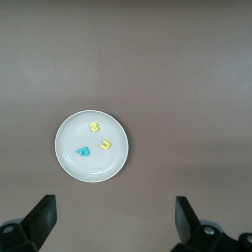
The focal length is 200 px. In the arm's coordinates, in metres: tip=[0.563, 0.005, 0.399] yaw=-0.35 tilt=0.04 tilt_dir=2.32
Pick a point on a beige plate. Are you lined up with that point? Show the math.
Beige plate: at (93, 169)
Where the gripper would land: (130, 134)
Gap right in the image ≈ -0.104 m
Gap up in the image ≈ -0.099 m
Image right, in the arm's axes = (cos(yaw), sin(yaw)) = (cos(-0.35), sin(-0.35)) = (0.939, -0.343)
Image up, in the arm's axes = (-sin(yaw), cos(yaw)) = (0.343, 0.939)
Move = gap right · image right + gap up · image up = -0.104 · (0.939, -0.343) + (-0.099) · (0.343, 0.939) = (-0.132, -0.057) m
New position = tip + move = (0.563, 0.005) + (-0.132, -0.057) = (0.431, -0.052) m
Length of the move = √((-0.132)² + (-0.057)²) = 0.144 m
Lined up (within 0.02 m)? 0.144 ≥ 0.02, so no
